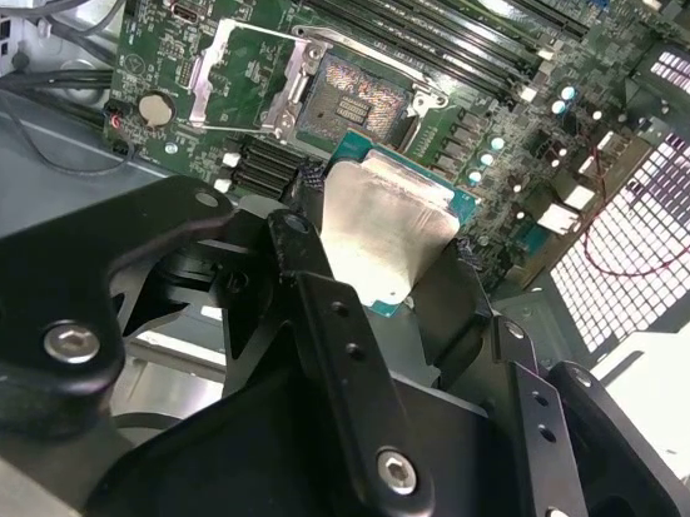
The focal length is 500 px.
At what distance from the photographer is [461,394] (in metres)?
0.107

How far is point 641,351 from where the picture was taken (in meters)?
0.243

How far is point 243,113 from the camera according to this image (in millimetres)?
314

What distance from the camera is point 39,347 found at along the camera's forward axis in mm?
58

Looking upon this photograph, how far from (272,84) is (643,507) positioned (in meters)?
0.282

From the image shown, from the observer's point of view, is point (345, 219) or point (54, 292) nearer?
point (54, 292)

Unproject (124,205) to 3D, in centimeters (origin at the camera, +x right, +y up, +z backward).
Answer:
(-4.0, 0.9, -8.9)

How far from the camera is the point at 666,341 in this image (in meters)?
0.225

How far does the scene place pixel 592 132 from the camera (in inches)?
12.21

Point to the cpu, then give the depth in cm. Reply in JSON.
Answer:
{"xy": [386, 225], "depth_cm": 14.6}

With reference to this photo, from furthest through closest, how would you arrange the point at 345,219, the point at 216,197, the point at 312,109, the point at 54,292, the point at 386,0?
the point at 312,109 > the point at 386,0 > the point at 345,219 > the point at 216,197 > the point at 54,292

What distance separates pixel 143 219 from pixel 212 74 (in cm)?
24.1

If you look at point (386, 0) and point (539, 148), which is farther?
point (539, 148)

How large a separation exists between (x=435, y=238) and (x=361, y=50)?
0.182 m

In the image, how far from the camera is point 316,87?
0.981 feet

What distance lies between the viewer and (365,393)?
71mm

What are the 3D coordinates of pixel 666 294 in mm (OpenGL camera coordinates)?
(158, -18, -241)

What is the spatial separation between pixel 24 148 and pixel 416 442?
319 mm
